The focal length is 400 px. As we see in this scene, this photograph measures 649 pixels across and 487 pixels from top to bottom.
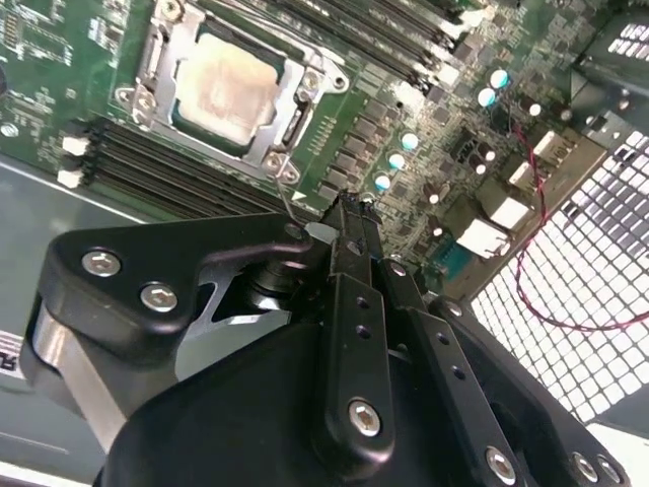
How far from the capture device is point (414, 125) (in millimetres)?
208

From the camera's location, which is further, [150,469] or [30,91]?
[30,91]

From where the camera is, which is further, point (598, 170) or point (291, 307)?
point (598, 170)

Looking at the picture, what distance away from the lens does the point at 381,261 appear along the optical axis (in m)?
0.125

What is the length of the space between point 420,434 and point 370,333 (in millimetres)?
21

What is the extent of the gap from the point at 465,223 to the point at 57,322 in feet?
0.622

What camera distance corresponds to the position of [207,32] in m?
0.180

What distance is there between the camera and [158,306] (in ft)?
0.222

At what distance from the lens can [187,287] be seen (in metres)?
0.074

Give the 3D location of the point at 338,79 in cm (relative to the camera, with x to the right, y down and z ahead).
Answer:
(0.8, -7.9, 19.6)

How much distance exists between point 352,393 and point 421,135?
172 mm

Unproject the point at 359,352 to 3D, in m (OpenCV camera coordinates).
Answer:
(0.007, 0.021, 0.075)

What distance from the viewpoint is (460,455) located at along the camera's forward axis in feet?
0.211

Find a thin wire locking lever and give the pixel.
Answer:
[288,208]

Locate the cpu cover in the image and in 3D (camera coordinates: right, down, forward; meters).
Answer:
(296, 73), at (-0.012, -0.079, 0.189)

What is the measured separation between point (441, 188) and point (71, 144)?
19.4cm

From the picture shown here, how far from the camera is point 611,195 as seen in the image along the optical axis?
6.55 inches

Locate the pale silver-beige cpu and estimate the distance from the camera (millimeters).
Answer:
(225, 83), 191 millimeters

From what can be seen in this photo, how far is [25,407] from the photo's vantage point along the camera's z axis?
29.1cm

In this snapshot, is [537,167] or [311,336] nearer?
[311,336]
